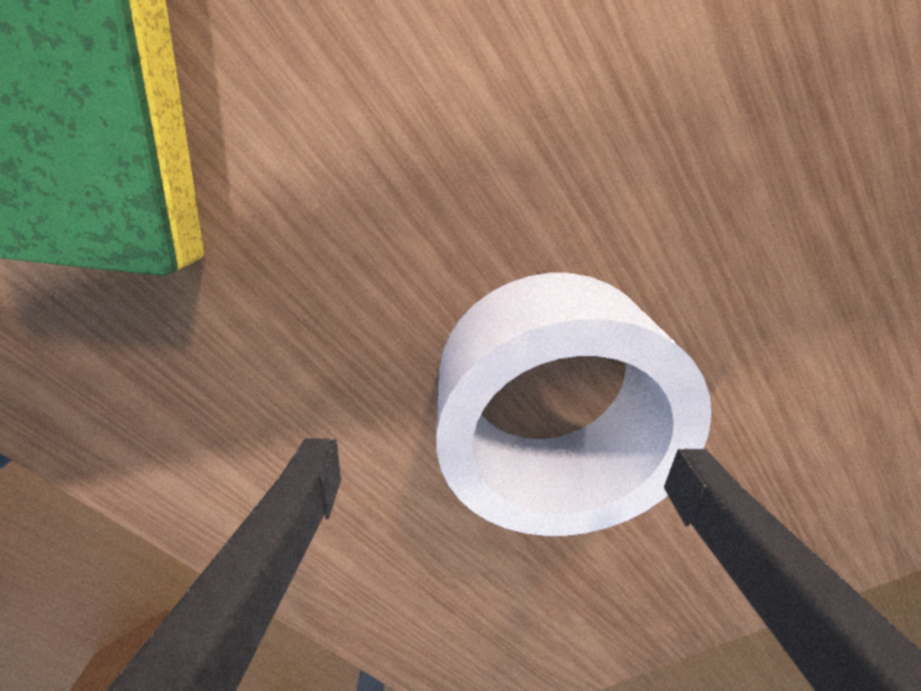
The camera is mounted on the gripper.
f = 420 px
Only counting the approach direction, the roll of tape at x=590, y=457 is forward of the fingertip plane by 0.05 m.
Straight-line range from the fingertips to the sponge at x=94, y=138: 0.16 m.
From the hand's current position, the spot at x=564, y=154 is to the right.
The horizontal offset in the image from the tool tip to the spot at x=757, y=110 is 0.09 m to the right.
